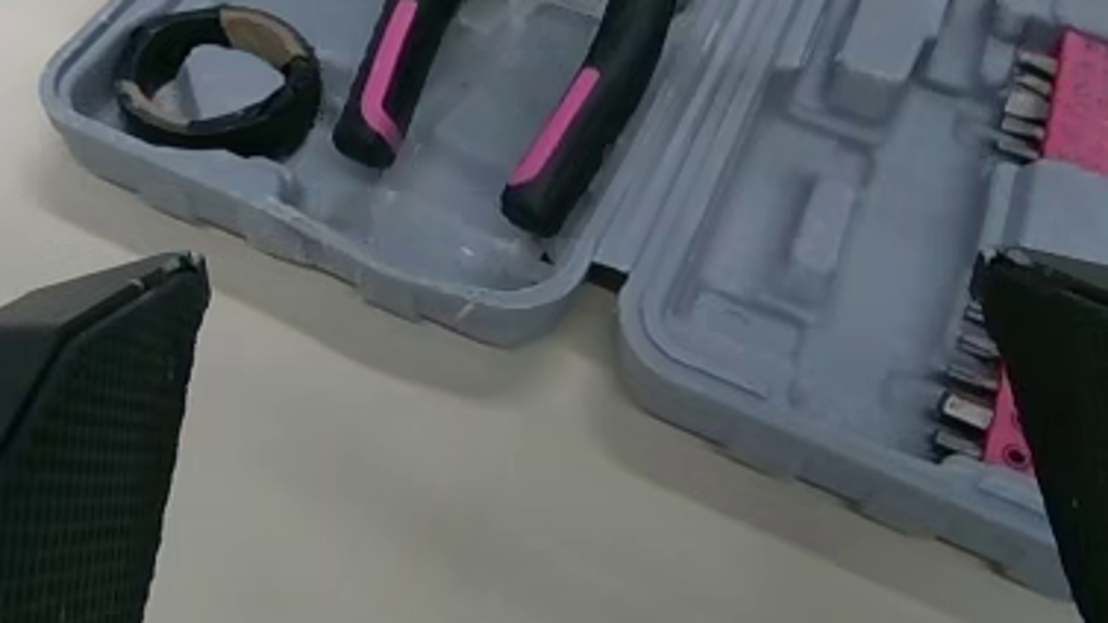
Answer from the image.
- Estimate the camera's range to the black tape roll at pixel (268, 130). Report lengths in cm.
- 23.6 cm
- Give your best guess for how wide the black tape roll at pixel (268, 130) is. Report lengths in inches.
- 1.7 in
